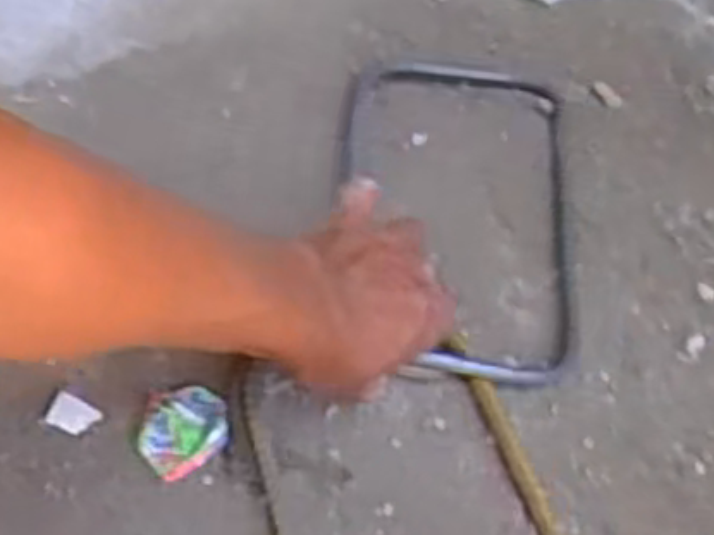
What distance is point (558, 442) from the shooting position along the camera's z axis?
0.69 m

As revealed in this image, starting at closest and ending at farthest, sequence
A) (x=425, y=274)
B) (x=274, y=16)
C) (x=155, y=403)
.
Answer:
(x=425, y=274)
(x=155, y=403)
(x=274, y=16)

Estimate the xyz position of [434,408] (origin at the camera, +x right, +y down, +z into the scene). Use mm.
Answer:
(43, 79, 696)

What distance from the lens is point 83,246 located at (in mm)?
365

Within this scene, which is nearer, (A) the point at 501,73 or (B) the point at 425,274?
(B) the point at 425,274

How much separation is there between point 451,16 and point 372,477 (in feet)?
1.23

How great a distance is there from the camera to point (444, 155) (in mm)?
815

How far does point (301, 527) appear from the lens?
2.123ft

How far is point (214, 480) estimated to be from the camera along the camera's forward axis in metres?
0.66

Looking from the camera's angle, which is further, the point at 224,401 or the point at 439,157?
the point at 439,157

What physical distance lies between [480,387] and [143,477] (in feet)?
0.63

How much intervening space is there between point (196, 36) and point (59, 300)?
50.6cm

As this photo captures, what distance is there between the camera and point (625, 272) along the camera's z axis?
762 millimetres

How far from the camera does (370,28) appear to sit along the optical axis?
0.87m

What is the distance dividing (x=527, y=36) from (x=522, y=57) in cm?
2.8

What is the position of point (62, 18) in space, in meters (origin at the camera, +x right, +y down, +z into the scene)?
(-0.211, -0.179, 0.858)

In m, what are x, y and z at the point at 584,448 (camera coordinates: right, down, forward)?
(0.125, 0.099, 0.691)

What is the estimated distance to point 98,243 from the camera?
14.47 inches

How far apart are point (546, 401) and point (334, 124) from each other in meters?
0.24

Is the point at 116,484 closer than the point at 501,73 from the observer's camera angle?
Yes

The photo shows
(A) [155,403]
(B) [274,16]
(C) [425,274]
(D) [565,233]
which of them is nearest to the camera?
(C) [425,274]

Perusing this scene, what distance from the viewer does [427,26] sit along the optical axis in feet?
2.91

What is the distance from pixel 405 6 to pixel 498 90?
10.4cm
